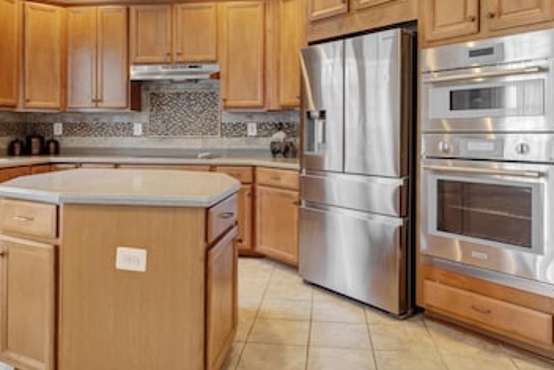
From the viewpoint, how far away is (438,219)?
2.60m

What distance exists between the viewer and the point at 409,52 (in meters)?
2.62

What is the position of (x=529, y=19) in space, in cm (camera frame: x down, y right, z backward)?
(-81, 124, -212)

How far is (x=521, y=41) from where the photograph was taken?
214 centimetres

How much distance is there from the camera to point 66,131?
473 cm

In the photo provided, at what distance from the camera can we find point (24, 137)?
15.4ft

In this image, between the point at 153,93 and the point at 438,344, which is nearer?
the point at 438,344

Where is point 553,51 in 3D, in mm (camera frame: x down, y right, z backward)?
(-631, 1294, -2041)

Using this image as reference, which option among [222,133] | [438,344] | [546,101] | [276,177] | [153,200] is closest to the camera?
[153,200]

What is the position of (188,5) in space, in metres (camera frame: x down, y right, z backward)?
(-1.71, -0.84, -4.12)

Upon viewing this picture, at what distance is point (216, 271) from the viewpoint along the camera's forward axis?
194cm

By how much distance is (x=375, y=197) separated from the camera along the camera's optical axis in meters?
2.82

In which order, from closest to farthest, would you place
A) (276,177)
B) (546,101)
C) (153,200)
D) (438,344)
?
(153,200), (546,101), (438,344), (276,177)

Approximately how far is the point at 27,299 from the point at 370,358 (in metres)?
1.60

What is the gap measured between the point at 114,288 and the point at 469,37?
213 cm

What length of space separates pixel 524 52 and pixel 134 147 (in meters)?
3.70

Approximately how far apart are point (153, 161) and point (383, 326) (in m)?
2.39

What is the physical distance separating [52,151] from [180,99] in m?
1.41

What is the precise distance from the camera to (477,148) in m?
2.35

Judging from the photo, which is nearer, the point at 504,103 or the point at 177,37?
the point at 504,103

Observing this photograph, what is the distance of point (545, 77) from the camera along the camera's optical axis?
2078 millimetres

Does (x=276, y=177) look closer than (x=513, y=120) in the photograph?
No

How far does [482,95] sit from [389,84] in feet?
1.78
